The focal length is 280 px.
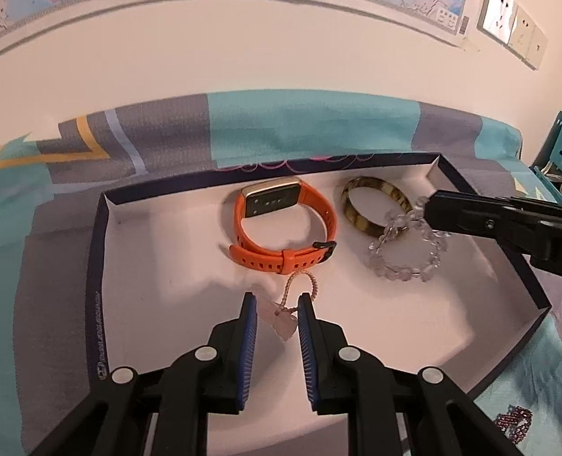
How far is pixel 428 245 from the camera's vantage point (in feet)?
0.636

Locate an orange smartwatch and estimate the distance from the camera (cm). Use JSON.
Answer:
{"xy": [286, 222], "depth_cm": 19.0}

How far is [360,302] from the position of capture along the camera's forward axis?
0.159m

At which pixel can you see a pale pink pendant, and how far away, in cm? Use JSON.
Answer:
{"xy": [286, 324], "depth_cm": 14.1}

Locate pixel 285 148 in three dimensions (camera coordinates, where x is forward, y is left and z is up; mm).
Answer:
(270, -5, 80)

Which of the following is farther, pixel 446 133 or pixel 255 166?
pixel 446 133

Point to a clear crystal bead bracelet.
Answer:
[407,253]

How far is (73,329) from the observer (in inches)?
4.66

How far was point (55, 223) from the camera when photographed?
0.523ft

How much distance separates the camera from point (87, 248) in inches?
6.03

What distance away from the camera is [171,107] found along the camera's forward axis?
21.0 centimetres

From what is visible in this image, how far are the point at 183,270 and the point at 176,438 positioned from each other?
11.8 cm

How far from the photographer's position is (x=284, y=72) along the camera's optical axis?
0.769 ft

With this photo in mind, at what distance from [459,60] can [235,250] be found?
0.377 metres

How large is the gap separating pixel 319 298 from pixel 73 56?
0.889 ft

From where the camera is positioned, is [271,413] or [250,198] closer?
[271,413]

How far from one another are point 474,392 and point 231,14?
0.332m

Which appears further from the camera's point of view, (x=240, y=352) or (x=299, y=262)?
(x=299, y=262)

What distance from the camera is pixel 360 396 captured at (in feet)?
0.196

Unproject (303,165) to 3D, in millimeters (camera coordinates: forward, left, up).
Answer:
(196, -17, 46)

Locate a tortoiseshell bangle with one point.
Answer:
[376,208]
